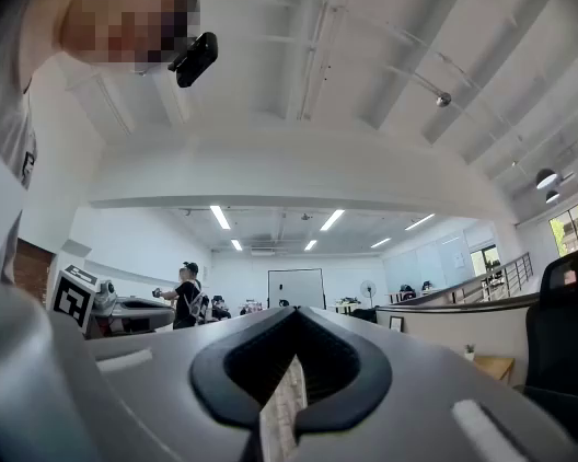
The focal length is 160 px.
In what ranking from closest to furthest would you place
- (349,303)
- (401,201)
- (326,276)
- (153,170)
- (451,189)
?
(153,170), (401,201), (451,189), (349,303), (326,276)

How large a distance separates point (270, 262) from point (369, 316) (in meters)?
5.058

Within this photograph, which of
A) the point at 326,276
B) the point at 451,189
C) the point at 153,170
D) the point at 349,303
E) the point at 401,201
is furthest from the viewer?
the point at 326,276

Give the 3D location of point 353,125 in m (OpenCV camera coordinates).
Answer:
(0.996, -1.688, 2.255)

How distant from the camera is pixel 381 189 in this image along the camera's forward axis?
185.8 centimetres

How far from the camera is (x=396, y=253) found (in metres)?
6.032

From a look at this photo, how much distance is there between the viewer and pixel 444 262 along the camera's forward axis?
418.6 cm

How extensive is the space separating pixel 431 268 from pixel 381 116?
5451 mm

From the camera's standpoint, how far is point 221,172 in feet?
5.418

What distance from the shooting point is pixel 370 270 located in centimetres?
638.2

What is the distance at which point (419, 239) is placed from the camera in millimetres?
5161

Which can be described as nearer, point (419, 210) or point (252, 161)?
point (252, 161)

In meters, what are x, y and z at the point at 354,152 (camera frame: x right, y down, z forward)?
(0.871, -1.068, 2.020)

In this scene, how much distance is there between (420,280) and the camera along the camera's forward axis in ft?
16.204

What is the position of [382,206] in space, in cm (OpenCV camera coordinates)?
(117.3, -31.4, 188.3)

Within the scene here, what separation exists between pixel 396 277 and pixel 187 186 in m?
7.338

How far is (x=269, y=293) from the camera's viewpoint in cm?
338.6

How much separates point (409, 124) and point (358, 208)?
7.517 ft

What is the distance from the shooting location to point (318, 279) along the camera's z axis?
361.2cm

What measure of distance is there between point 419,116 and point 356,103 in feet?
4.544

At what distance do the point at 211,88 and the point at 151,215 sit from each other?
2983 mm

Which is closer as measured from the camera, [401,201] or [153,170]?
[153,170]
